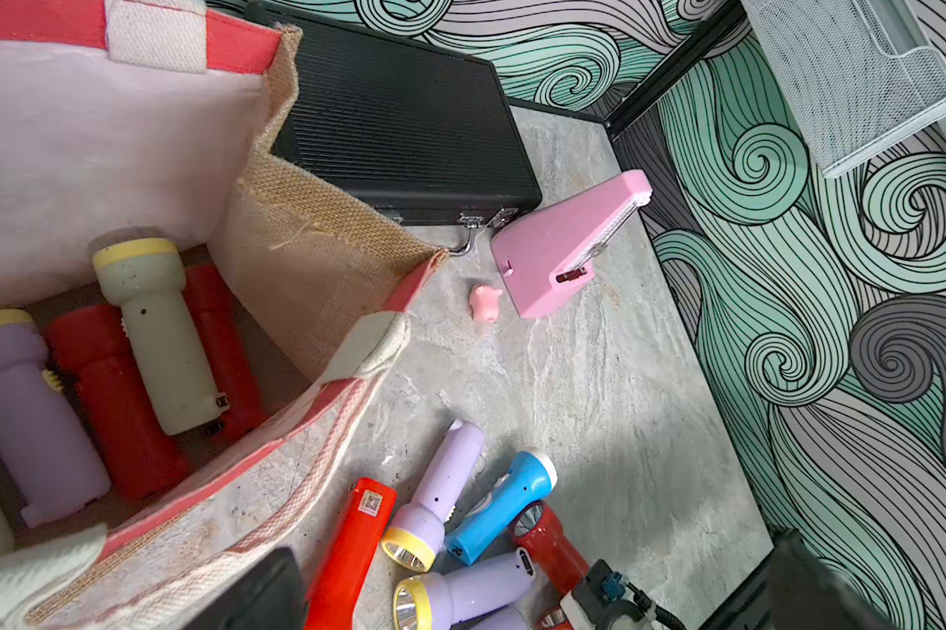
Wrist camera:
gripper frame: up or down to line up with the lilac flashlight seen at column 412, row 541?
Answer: down
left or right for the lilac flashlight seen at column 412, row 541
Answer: left
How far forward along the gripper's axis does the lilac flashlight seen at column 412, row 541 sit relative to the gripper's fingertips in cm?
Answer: 20.0
